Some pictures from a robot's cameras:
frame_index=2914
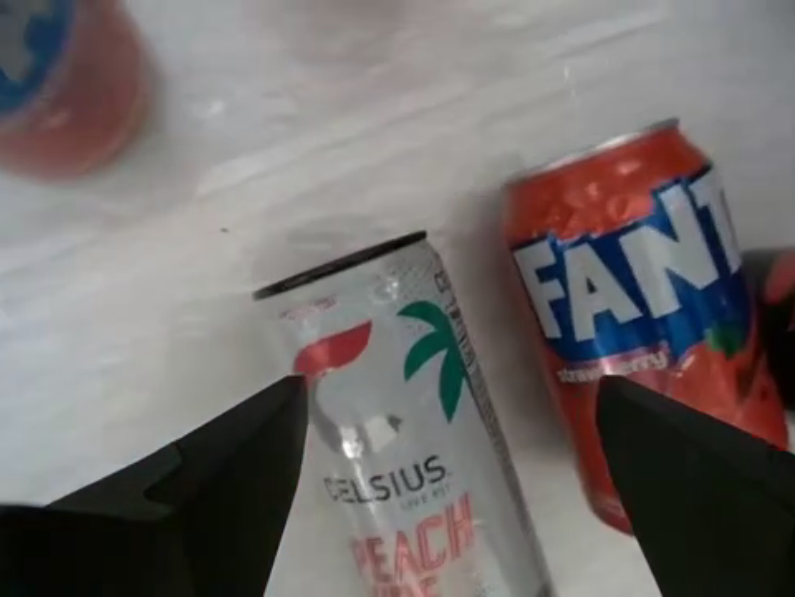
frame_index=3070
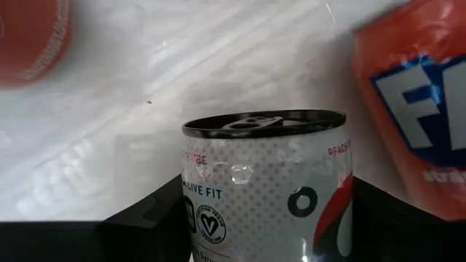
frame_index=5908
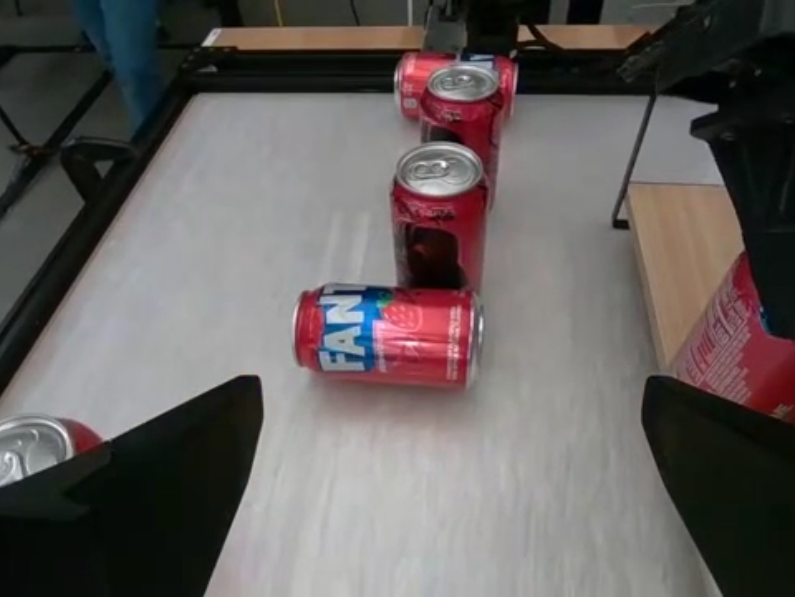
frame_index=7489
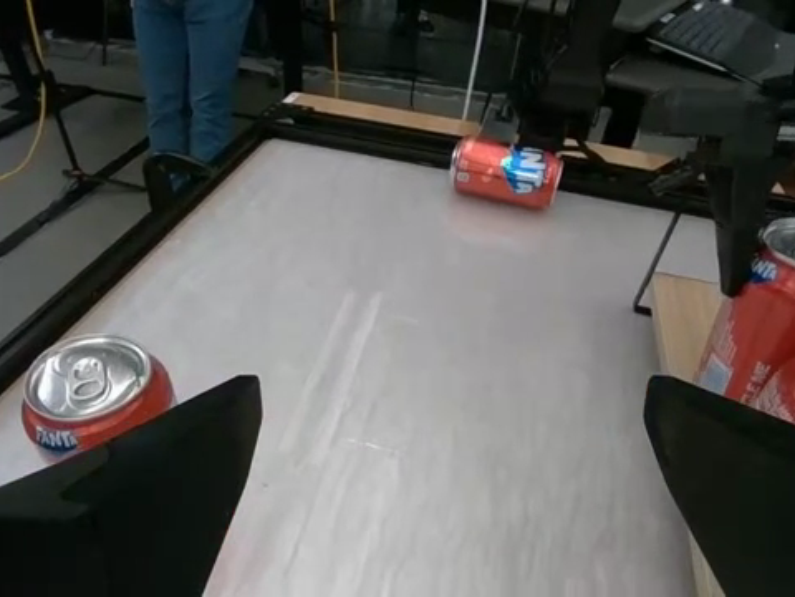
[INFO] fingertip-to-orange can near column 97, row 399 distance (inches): 8
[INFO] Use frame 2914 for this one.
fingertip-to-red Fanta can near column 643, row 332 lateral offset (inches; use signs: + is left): -2
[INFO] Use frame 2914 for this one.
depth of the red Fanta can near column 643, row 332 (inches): 6
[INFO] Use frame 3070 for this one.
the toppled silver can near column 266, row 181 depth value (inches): 2
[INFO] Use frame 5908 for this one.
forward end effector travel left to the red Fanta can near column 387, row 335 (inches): 8
